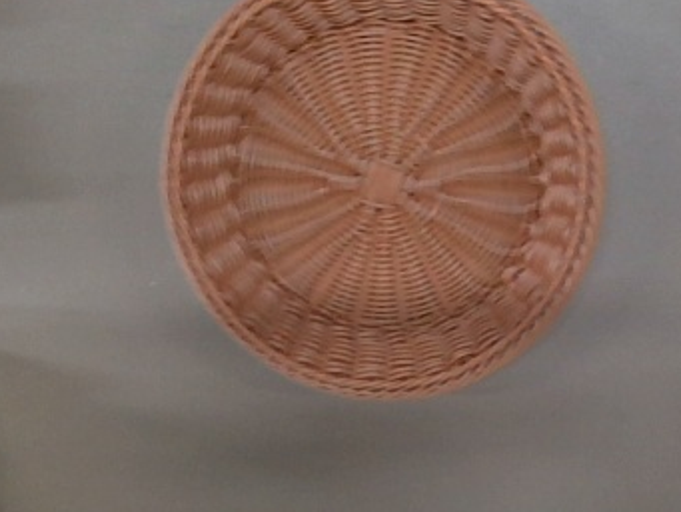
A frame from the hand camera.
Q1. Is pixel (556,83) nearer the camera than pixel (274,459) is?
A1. Yes.

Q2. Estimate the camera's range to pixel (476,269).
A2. The depth is 56.0 cm.

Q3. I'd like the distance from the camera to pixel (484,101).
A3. 54.0 cm, roughly.

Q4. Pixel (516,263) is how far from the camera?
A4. Close to 54.9 cm.

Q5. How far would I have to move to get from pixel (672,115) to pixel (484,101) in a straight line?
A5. Best guess: 13.3 cm.

